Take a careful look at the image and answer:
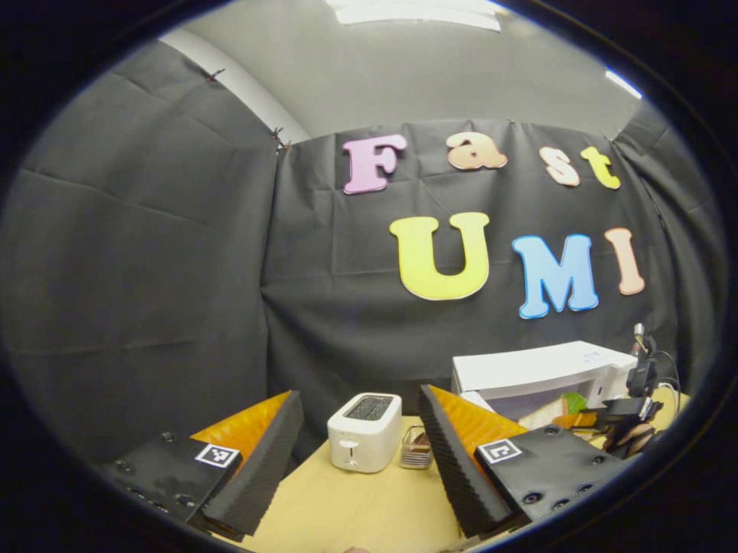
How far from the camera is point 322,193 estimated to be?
1.00m

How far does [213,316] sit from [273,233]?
1.564ft

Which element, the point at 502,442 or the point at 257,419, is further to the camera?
the point at 257,419

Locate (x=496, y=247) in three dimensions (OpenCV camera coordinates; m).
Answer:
(0.460, -0.118, 0.794)

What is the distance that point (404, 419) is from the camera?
72.5cm

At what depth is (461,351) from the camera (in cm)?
75.7

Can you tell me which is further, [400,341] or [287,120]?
[287,120]

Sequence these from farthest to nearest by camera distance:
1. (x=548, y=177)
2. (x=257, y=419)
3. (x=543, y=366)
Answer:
(x=548, y=177) → (x=543, y=366) → (x=257, y=419)

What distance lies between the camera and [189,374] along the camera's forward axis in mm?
502

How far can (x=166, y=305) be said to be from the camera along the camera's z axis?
491 millimetres

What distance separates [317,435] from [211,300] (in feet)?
2.41

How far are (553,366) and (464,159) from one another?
3.076ft

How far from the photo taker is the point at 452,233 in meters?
0.84

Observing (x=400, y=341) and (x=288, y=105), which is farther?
(x=288, y=105)

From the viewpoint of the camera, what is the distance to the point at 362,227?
0.91 metres

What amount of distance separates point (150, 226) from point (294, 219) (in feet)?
1.96

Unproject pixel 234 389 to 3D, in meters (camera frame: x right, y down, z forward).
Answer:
(-0.435, 0.420, 0.634)

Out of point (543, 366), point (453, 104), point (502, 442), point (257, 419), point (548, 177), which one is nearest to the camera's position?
point (502, 442)

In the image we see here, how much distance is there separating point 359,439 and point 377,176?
41.20 inches

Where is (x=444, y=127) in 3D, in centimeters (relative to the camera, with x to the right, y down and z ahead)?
(38.0, -82.7, 95.2)

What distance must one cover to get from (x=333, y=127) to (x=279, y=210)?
1.93 m

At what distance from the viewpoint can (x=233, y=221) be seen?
2.566ft

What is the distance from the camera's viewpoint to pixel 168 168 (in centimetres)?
50.4
